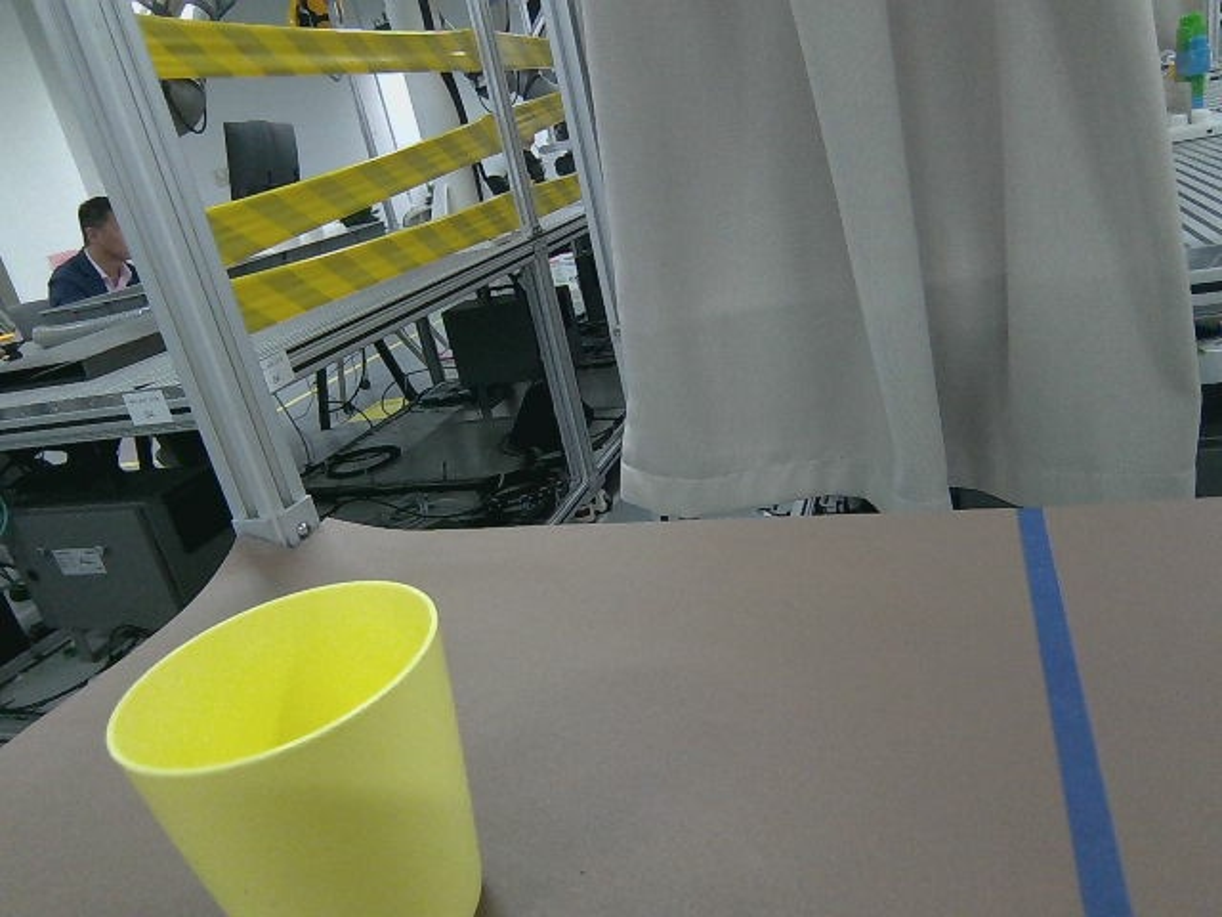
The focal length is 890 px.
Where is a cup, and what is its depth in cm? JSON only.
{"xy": [291, 749], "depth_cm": 18.1}
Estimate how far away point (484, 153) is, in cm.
208.2
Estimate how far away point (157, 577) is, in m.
1.87
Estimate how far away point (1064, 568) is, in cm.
33.3
